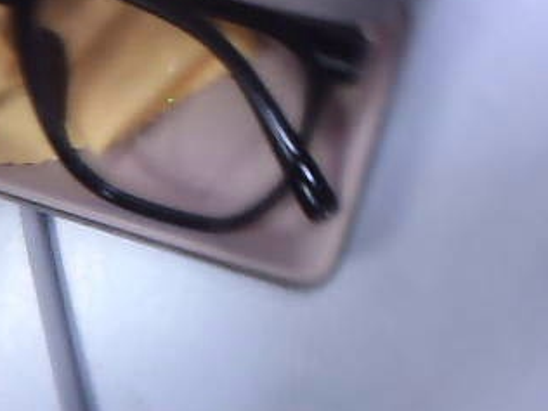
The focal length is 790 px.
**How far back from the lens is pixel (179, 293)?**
18.5 centimetres

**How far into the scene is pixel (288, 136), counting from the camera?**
14.8 centimetres

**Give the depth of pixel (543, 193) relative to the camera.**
16.1 centimetres

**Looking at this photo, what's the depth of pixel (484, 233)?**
16.5 centimetres

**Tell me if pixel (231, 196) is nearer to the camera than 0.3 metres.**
yes

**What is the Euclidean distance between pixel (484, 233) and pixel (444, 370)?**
3.1 centimetres

